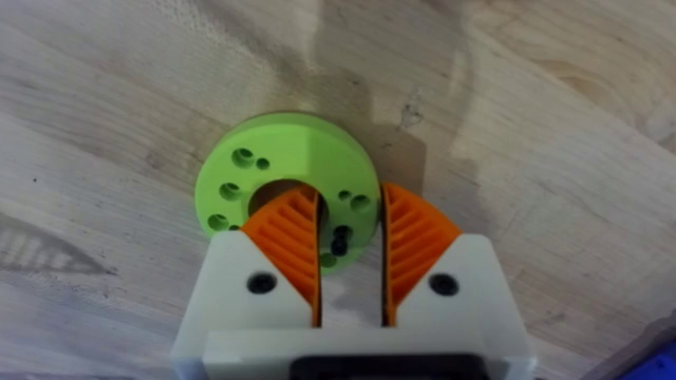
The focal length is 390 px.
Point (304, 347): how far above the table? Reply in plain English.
Measured up from the table, point (304, 347) is at 11.5 cm.

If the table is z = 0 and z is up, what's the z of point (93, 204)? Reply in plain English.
Relative to the table, the height of point (93, 204) is 0.0 cm.

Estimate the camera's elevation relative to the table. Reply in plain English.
The camera is 17.2 cm above the table.

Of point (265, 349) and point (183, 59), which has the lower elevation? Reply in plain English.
Of point (265, 349) and point (183, 59), point (183, 59) is lower.

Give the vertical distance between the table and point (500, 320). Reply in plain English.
Measured up from the table, point (500, 320) is at 10.8 cm.

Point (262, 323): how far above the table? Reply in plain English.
Point (262, 323) is 10.3 cm above the table.

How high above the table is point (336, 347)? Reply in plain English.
Point (336, 347) is 11.5 cm above the table.

